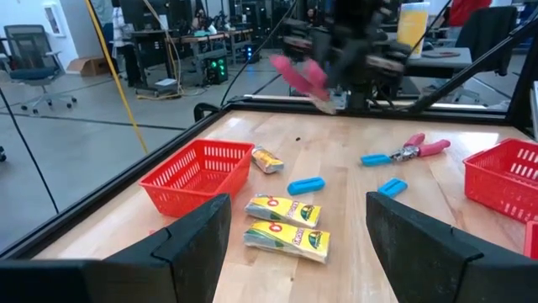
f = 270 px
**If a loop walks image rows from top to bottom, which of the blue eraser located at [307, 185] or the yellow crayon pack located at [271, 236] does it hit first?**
the blue eraser

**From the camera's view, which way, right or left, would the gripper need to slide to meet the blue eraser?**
right

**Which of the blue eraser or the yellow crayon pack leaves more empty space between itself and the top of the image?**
the yellow crayon pack

